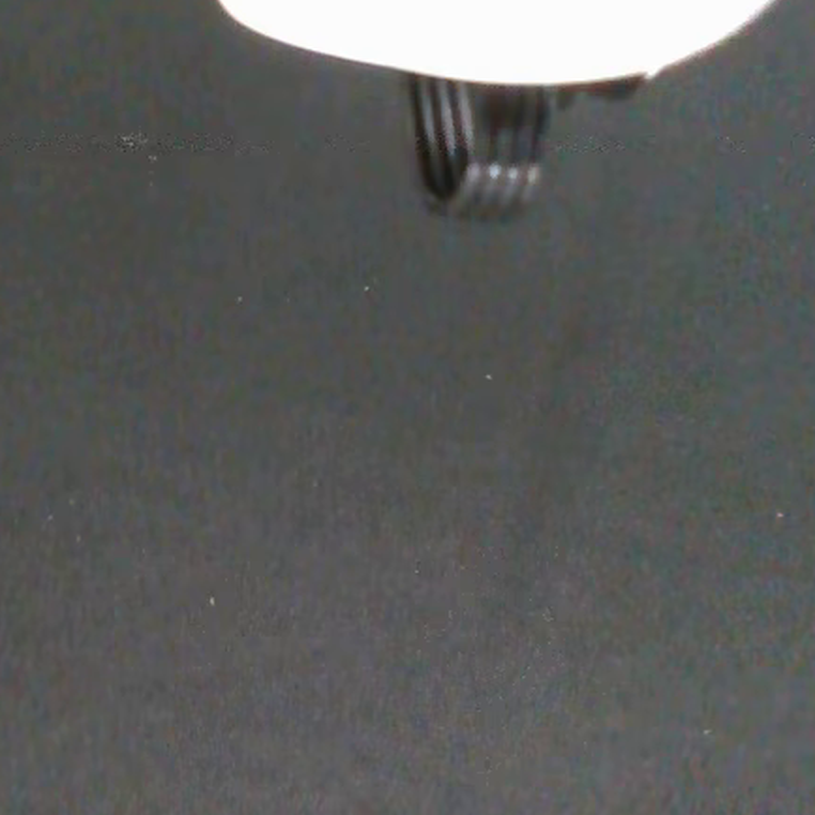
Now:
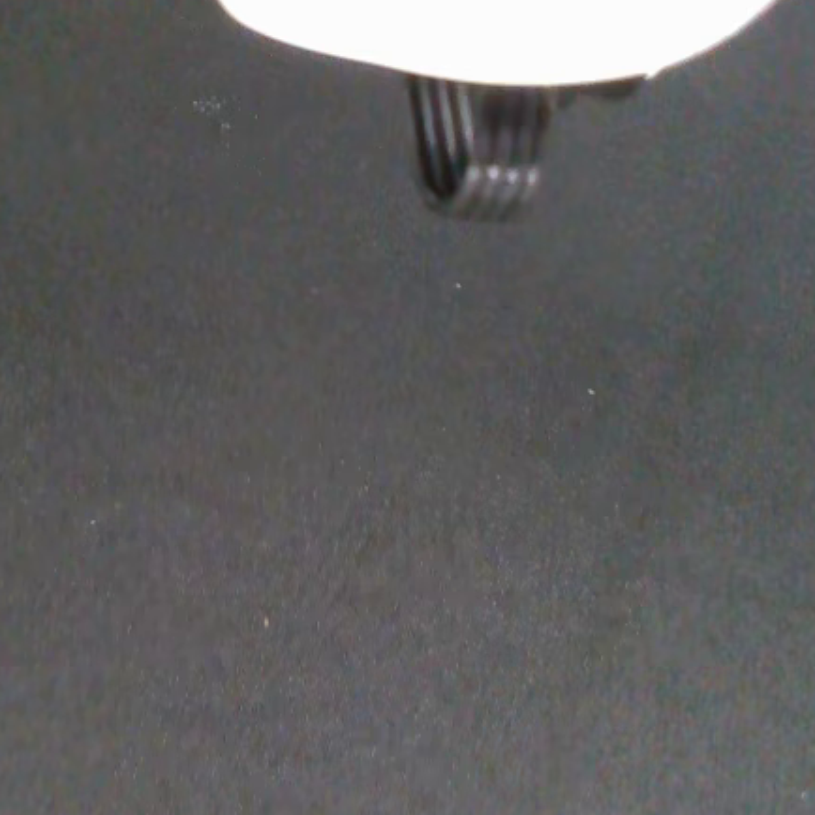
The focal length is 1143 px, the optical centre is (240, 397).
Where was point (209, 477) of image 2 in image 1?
[154, 471]
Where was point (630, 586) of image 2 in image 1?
[535, 550]
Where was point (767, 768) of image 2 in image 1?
[669, 709]
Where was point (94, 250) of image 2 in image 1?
[41, 272]
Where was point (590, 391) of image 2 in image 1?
[488, 377]
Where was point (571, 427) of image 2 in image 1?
[474, 409]
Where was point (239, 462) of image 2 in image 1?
[180, 456]
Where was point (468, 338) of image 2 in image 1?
[378, 335]
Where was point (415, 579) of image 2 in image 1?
[344, 553]
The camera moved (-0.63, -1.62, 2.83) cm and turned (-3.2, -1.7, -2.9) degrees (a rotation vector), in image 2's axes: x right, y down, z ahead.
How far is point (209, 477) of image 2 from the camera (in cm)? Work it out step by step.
In image 1: (154, 471)
Lens distortion: small
Without the rotation = (154, 471) rotated by (3.2, 1.7, 2.9) degrees = (186, 403)
Disparity in y = 403 - 477 = -74 px
Pixels from centre = 403 - 397 = 6 px
Depth = (focal length * move down - pixels from centre * move ahead) / disparity = (1143 * (-1.62) - 6 * 2.83) / (-74) = (-1851.66 - 16.98) / (-74) = -1868.64 / (-74) = 25.3 cm
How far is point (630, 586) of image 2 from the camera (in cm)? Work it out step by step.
In image 1: (535, 550)
Lens distortion: small
Without the rotation = (535, 550) rotated by (3.2, 1.7, 2.9) degrees = (563, 502)
Disparity in y = 502 - 586 = -84 px
Pixels from centre = 502 - 397 = 105 px
Depth = (focal length * move down - pixels from centre * move ahead) / disparity = (1143 * (-1.62) - 105 * 2.83) / (-84) = (-1851.66 - 297.15) / (-84) = -2148.81 / (-84) = 25.6 cm
